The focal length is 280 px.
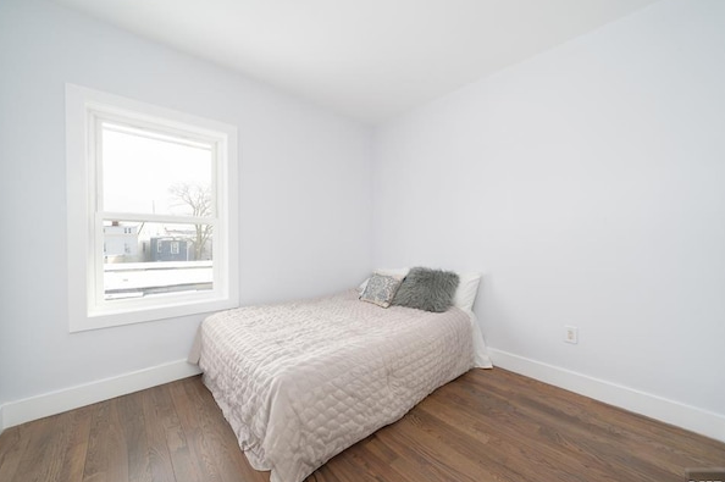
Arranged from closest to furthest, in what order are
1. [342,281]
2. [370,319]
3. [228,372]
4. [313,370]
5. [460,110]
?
[313,370] < [228,372] < [370,319] < [460,110] < [342,281]

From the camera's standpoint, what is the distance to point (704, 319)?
4.89 ft

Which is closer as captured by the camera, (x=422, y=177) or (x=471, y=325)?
(x=471, y=325)

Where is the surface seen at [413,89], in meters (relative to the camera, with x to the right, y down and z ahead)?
(0.50, -1.46, 2.68)

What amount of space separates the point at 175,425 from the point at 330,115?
9.84 ft

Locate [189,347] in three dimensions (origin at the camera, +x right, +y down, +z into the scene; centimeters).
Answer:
(-138, 85, 227)

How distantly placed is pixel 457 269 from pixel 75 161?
2.97m

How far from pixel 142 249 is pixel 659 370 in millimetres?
3668

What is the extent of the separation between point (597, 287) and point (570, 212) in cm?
55

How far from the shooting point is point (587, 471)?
1.26m

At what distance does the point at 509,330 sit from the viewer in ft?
7.53

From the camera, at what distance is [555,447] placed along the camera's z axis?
141cm

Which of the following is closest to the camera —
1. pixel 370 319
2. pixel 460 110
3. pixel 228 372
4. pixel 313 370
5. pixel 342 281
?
pixel 313 370

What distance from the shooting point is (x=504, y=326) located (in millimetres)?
2326

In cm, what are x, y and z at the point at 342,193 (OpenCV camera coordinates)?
(-22, -56, 328)

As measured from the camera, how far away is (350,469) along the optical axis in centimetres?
132

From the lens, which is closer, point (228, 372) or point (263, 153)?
point (228, 372)

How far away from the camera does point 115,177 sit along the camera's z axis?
2.15 m

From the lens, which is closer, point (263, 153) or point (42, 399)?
point (42, 399)

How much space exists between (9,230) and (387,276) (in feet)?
8.42

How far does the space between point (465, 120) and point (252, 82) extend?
1987mm

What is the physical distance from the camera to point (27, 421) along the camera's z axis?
1710mm

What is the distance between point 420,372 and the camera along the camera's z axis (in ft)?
6.00
